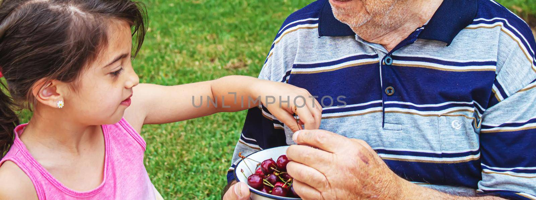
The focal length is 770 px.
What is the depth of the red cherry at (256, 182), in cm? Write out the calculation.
Endpoints: (256, 173), (256, 189)
Physical size ≈ 2.0 cm
Size in pixels = 189 - 173 = 16 px
Distance from the camera = focal length × physical size / size in pixels = 770 × 2.0 / 16 = 96.2 cm
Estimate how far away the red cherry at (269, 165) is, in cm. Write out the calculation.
Endpoints: (261, 170), (275, 162)
Physical size ≈ 2.1 cm
Size in pixels = √((275 - 261)² + (170 - 162)²) = 16 px
Distance from the camera = focal length × physical size / size in pixels = 770 × 2.1 / 16 = 101.1 cm
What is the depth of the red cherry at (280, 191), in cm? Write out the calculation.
Endpoints: (271, 190), (287, 194)
Physical size ≈ 2.0 cm
Size in pixels = √((287 - 271)² + (194 - 190)²) = 16 px
Distance from the camera = focal length × physical size / size in pixels = 770 × 2.0 / 16 = 96.2 cm
